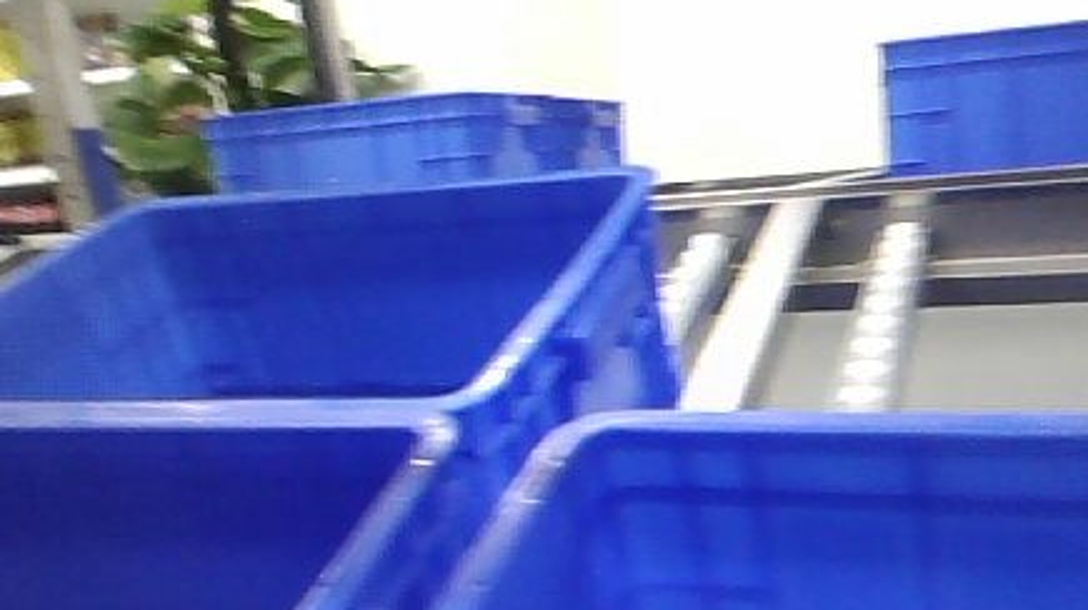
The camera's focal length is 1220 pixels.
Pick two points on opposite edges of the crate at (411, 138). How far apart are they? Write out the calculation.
Actual size ≈ 57.9 cm
Edges: (212, 152), (619, 128)
Size in the image = √((619 − 212)² + (152 − 128)²) = 408 px
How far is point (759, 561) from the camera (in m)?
0.49
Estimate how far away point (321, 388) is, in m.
0.93
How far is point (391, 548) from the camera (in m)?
0.45
